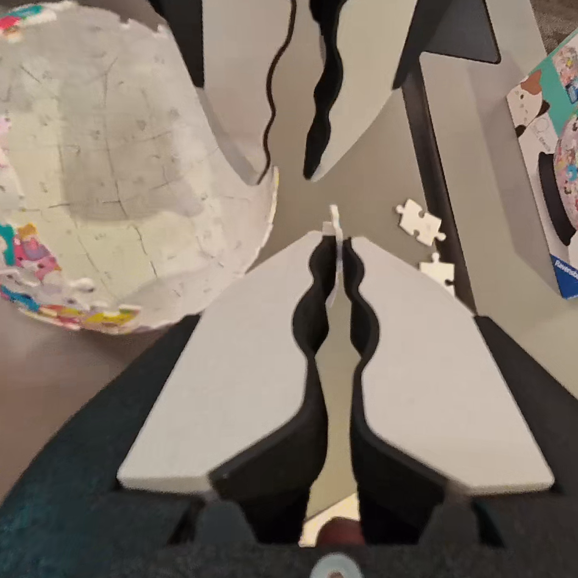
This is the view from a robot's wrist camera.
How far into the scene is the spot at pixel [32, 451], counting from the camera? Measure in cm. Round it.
23 cm
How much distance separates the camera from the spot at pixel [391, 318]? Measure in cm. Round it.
9 cm
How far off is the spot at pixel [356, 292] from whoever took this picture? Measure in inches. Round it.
4 in
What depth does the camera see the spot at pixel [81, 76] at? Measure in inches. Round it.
6 in
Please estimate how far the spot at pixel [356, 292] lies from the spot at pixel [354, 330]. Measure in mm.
12 mm
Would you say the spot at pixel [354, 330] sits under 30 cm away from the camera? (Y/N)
Y
